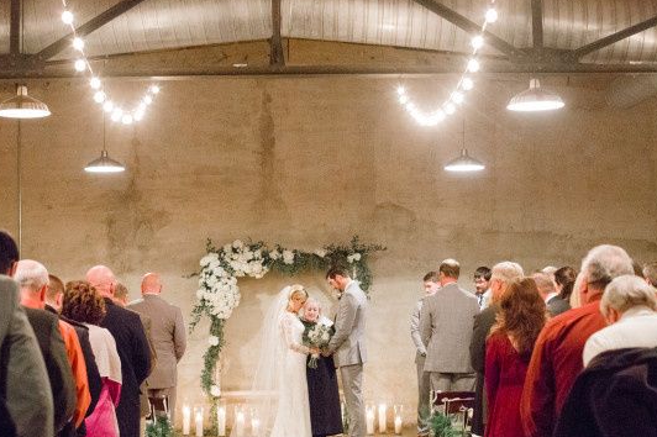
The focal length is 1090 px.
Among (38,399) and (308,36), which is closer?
(38,399)

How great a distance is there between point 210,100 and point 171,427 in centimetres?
511

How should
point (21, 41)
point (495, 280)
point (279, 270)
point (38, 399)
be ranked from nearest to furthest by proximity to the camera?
point (38, 399), point (495, 280), point (21, 41), point (279, 270)

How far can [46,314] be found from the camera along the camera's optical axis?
377 cm

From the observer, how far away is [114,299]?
6.73m

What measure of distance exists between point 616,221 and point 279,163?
13.0 feet

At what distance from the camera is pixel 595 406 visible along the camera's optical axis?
3.13m

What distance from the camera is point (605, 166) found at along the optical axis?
1274cm

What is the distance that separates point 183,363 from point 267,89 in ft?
10.8

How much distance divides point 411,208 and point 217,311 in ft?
8.29

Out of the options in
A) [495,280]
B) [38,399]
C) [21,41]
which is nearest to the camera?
[38,399]

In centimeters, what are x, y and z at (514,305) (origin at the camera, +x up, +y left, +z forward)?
(-42, -89, 523)

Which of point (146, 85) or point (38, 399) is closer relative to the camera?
point (38, 399)

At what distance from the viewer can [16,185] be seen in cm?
1245

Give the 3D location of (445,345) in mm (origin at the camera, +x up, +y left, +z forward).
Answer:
(-1063, -979, 9191)

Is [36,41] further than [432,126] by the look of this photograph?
No

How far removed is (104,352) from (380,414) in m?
6.56

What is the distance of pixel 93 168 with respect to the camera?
10.3 m

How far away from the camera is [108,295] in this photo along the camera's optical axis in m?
6.61

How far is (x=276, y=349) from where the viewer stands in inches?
398

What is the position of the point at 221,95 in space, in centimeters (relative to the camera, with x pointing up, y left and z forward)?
(142, 124, 1256)

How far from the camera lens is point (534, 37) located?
8.02 m

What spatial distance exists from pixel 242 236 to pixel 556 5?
14.4 feet
